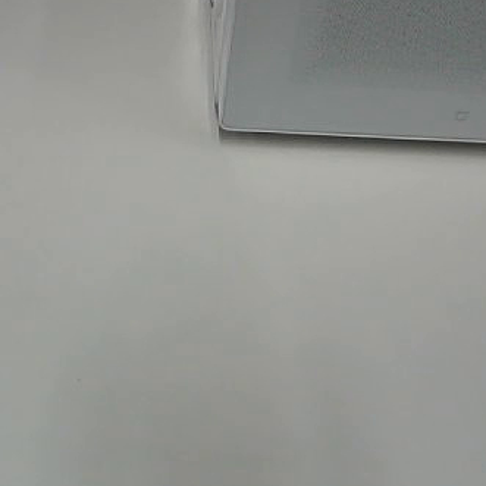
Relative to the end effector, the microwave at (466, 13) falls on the right.
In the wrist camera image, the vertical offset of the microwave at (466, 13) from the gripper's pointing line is 2.6 cm up.
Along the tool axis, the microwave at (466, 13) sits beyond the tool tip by 33.2 cm.
